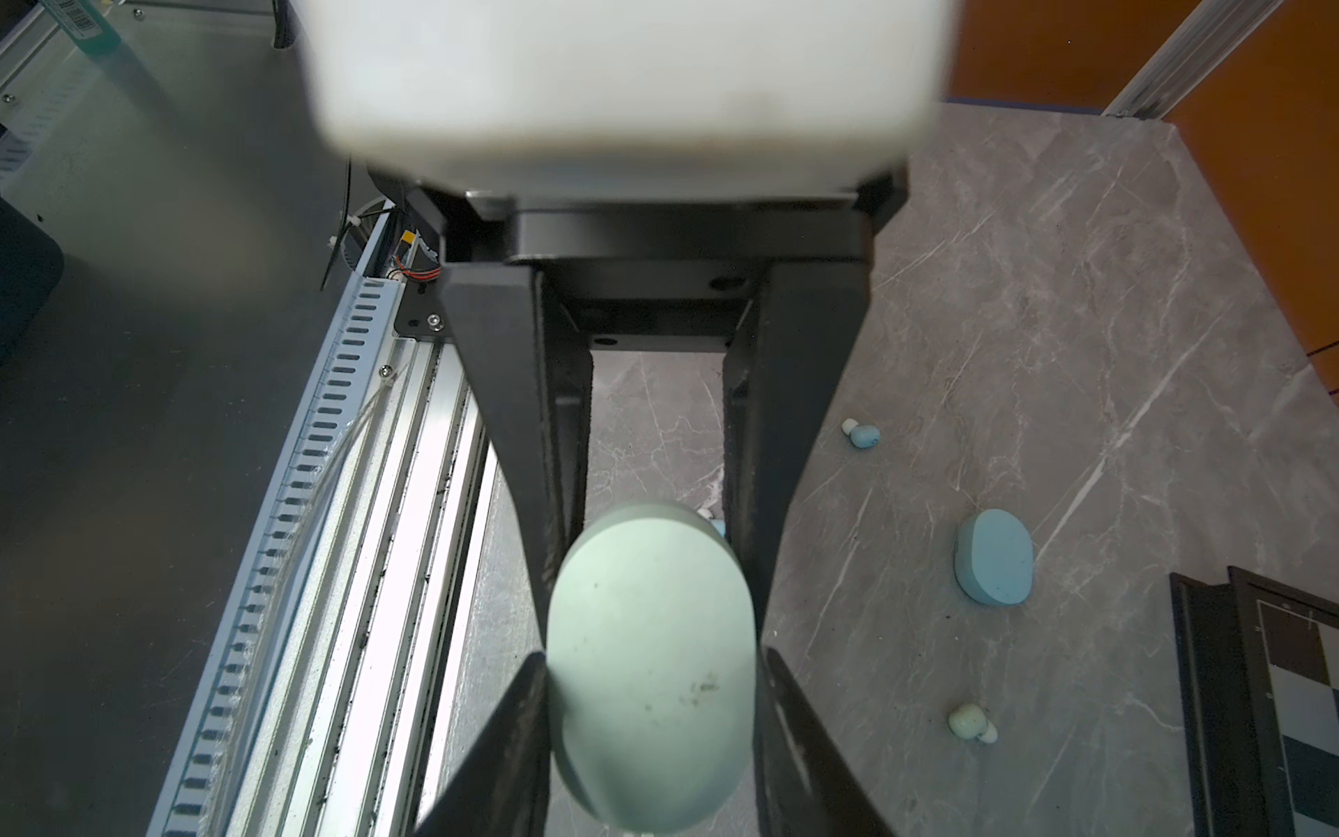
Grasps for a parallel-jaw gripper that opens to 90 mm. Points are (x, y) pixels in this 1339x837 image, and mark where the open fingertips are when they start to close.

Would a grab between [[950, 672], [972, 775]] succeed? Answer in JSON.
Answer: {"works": true}

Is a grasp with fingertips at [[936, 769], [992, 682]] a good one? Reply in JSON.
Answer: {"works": true}

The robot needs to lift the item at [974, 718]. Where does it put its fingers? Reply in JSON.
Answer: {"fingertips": [[948, 688], [986, 762]]}

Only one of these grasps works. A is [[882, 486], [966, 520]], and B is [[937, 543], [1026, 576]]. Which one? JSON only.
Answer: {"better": "B", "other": "finger_hits_object"}

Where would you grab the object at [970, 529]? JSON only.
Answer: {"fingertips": [[952, 500], [1020, 622]]}

